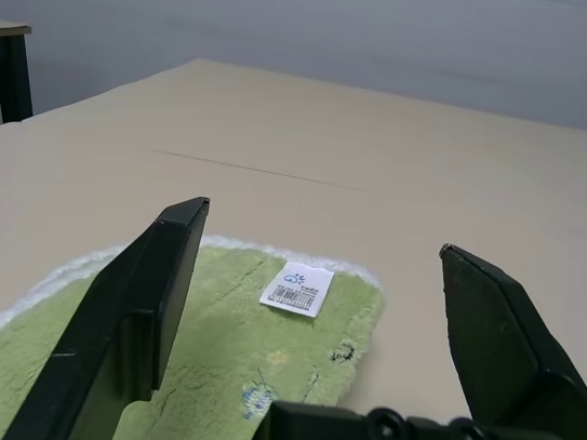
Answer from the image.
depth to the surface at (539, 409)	3.2 in
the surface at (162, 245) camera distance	3.7 in
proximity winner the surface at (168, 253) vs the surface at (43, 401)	The surface at (43, 401)
